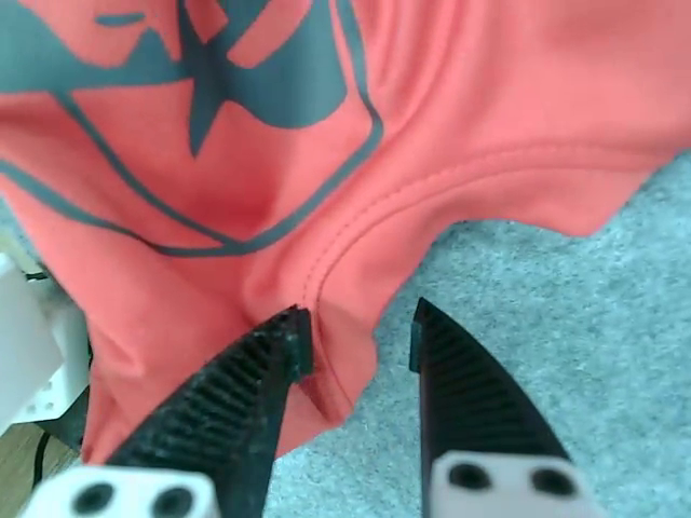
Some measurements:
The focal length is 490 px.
viewer distance to the spot at pixel <94, 316> - 4.4 inches
the spot at pixel <656, 232> range from camera - 5.5 inches
depth reading for the spot at pixel <99, 492> - 2.9 inches
greater camera distance (the spot at pixel <510, 302>, the spot at pixel <680, 491>) - the spot at pixel <680, 491>
